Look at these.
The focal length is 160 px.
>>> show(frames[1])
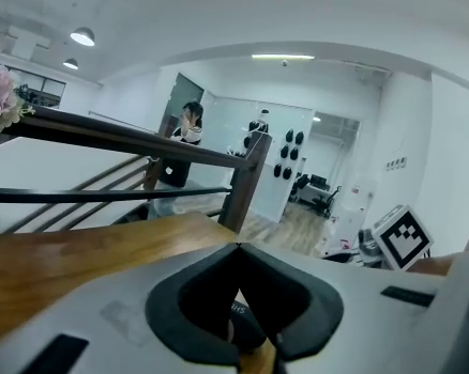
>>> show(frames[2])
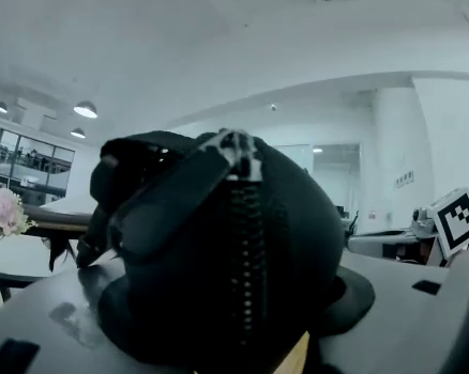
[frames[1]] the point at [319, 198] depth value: 17.3 feet
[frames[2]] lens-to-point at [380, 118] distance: 5.7 feet
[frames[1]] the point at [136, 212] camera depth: 6.6 feet
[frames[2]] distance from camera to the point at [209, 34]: 6.0 feet
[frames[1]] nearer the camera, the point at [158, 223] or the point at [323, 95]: the point at [158, 223]
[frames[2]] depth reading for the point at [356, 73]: 2.8 feet
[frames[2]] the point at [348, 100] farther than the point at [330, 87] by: 4.4 feet
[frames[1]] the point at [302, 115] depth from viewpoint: 9.1 feet
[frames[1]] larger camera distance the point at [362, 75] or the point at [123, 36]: the point at [123, 36]
